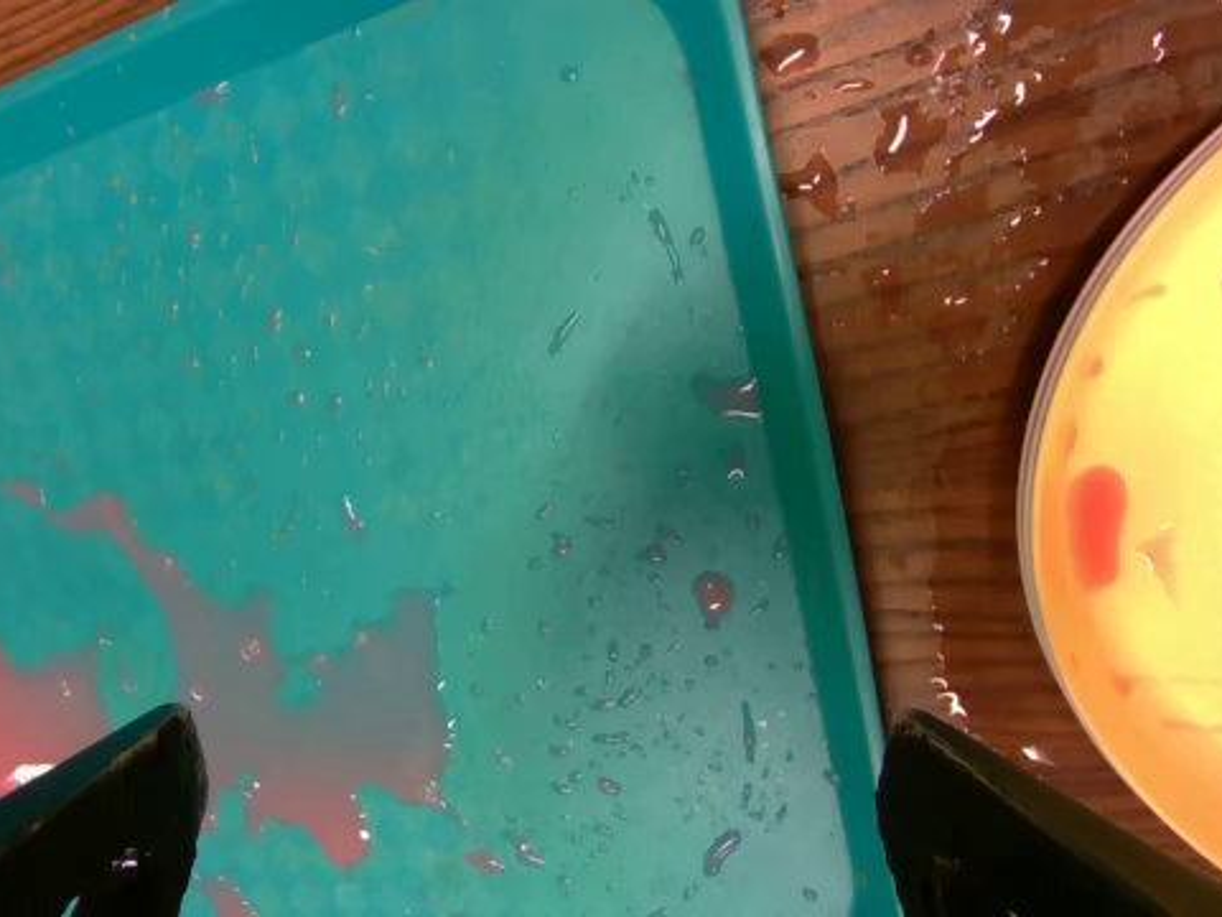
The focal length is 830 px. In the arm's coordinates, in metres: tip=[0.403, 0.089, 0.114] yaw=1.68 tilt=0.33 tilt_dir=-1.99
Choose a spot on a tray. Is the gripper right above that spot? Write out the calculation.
Tray: pixel (571, 459)
Spot straight below the gripper: (677, 479)
Error right in the image ≈ -0.027 m
Error up in the image ≈ 0.002 m
Image right, in the arm's axes = (cos(yaw), sin(yaw)) = (cos(1.68), sin(1.68)) = (-0.109, 0.994)
Image up, in the arm's axes = (-sin(yaw), cos(yaw)) = (-0.994, -0.109)
Move = error right × image right + error up × image up = -0.027 × (-0.109, 0.994) + 0.002 × (-0.994, -0.109) = (0.001, -0.027) m
Goal = tip + move = (0.403, 0.089) + (0.001, -0.027) = (0.404, 0.062) m
Length of the move = √(0.001² + (-0.027)²) = 0.027 m
Lined up (within 0.02 m)? 0.027 ≥ 0.02, so no
